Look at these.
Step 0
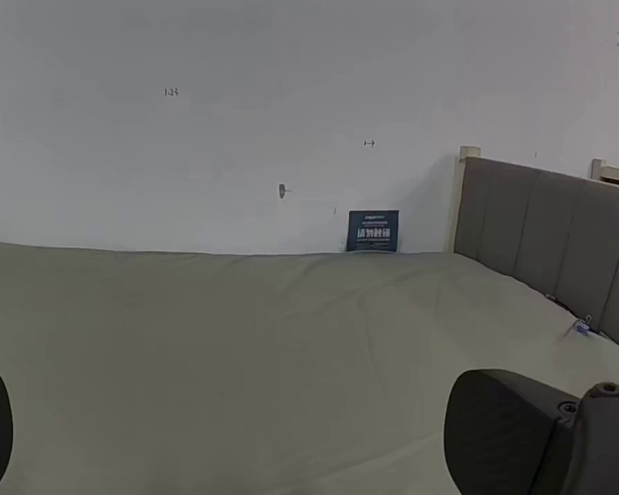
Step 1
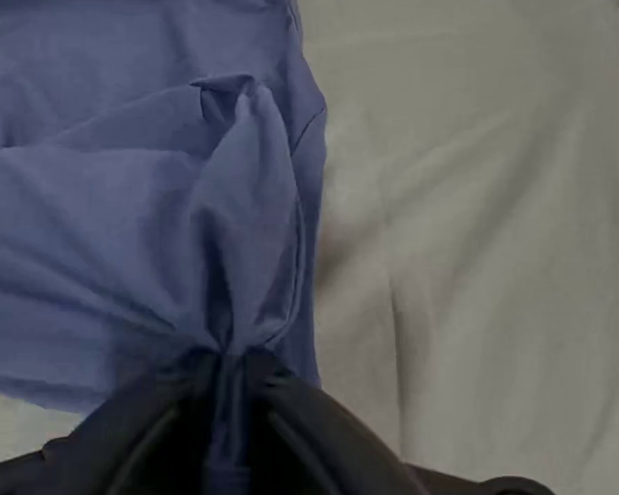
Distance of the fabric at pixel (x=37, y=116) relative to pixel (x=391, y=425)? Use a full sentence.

The 3D distance between pixel (x=391, y=425) and the fabric at pixel (x=37, y=116) comes to 0.233 m.

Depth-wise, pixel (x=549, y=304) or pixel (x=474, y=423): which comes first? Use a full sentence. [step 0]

Of pixel (x=474, y=423) and pixel (x=549, y=304), the one nearer the lens is pixel (x=474, y=423).

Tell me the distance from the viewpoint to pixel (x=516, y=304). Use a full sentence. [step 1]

Relative to the camera, pixel (x=516, y=304) sits at a depth of 0.175 m.

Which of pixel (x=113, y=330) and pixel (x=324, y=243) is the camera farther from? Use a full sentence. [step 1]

Of pixel (x=113, y=330) and pixel (x=324, y=243), the more remote from the camera is pixel (x=324, y=243).

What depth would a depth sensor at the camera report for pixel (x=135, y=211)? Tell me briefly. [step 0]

The camera sees pixel (x=135, y=211) at a depth of 1.061 m.

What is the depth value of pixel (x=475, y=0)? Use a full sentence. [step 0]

From the look of it, pixel (x=475, y=0) is 1.125 m from the camera.

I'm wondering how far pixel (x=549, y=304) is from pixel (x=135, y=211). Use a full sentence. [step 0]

A string stretched from pixel (x=135, y=211) to pixel (x=549, y=304) would measure 1.101 m.

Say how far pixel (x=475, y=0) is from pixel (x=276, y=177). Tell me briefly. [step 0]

Straight-line distance, pixel (x=475, y=0) to pixel (x=276, y=177): 0.951 m.

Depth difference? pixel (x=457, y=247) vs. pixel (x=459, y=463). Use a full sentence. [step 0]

Along the optical axis, pixel (x=457, y=247) is offset behind pixel (x=459, y=463) by 1.135 m.

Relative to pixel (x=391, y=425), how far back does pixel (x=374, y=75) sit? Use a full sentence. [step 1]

Along the optical axis, pixel (x=374, y=75) is offset behind pixel (x=391, y=425) by 0.073 m.

